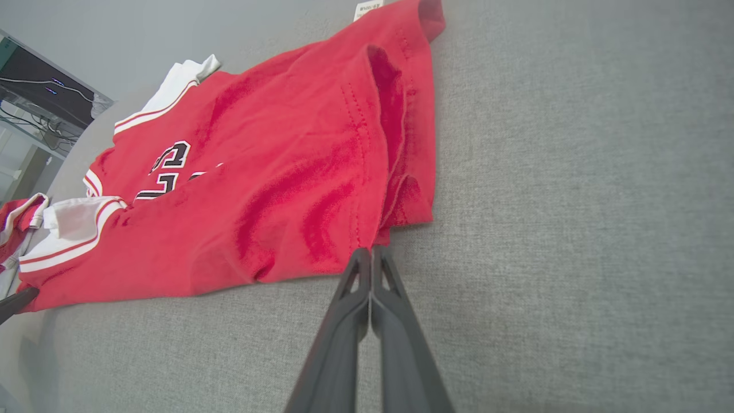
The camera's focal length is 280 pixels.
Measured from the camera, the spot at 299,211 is 159 mm away.
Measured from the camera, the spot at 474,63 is 163 mm away.
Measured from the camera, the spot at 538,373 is 105 mm away.
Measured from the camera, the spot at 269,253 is 167 mm away.
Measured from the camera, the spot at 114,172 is 305 mm away.
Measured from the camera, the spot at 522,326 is 111 mm away.
